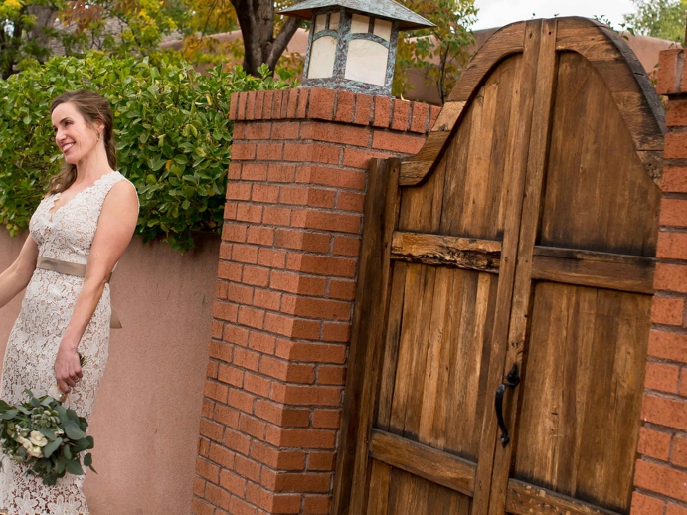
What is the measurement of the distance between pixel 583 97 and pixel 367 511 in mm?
1797

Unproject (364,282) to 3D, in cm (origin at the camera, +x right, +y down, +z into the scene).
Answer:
(8, 10, 465)

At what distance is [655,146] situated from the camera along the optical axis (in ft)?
11.0

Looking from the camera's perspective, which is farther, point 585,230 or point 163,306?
point 163,306

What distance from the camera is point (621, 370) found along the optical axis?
3414mm

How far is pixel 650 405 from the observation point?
119 inches

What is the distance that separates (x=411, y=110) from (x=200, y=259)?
1.49 meters

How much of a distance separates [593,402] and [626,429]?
0.15m

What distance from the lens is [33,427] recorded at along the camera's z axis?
171 inches

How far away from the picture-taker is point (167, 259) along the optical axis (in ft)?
20.1

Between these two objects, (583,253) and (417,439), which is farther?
(417,439)

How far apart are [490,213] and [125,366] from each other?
10.0ft

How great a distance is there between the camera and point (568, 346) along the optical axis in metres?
3.61

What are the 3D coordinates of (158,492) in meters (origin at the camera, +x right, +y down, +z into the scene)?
(-0.91, 1.15, 5.92)

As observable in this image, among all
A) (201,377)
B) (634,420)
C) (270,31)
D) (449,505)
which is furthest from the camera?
(270,31)

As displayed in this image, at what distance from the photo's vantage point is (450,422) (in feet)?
13.5

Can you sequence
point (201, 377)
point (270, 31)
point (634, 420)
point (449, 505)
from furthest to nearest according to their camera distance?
point (270, 31) > point (201, 377) > point (449, 505) > point (634, 420)

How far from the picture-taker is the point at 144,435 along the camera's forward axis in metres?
6.15

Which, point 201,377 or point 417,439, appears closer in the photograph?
point 417,439

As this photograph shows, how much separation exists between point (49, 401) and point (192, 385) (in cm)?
141

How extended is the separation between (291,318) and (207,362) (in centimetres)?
105

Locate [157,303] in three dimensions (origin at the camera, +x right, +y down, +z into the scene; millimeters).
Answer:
(-957, 237, 6192)

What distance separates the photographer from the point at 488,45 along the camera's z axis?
4130mm
